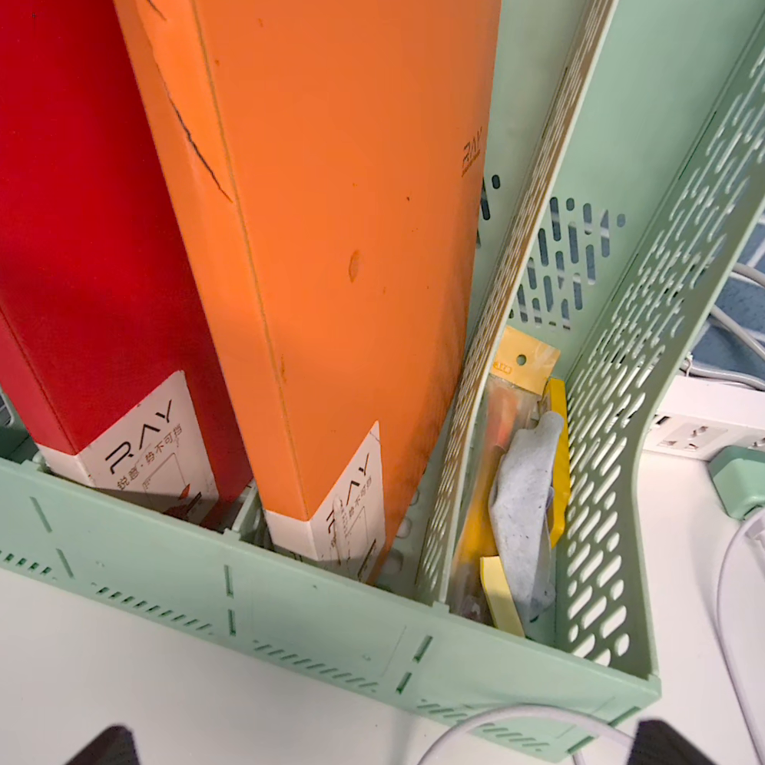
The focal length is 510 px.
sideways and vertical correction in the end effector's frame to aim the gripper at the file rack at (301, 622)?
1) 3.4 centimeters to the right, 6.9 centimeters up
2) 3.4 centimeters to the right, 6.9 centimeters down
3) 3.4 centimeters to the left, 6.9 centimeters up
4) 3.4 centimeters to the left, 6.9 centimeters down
4

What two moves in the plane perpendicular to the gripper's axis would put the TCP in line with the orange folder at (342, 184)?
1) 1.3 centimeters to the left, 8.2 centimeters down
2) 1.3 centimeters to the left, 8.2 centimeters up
2

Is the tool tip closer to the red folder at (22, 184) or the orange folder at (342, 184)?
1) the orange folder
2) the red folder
1

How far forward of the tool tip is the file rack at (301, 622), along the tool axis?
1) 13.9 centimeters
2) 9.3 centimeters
2

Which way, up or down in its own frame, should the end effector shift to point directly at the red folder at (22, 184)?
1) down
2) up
2

